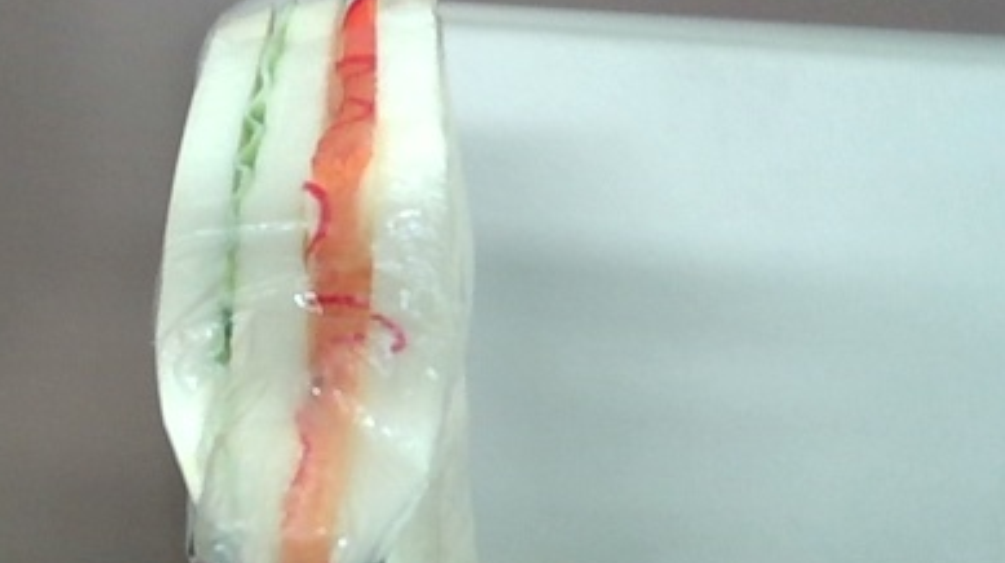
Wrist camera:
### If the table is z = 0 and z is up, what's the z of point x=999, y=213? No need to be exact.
Its height is 0 cm.

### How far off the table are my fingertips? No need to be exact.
The drop is 26 cm.

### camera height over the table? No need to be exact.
The camera is at 41 cm.

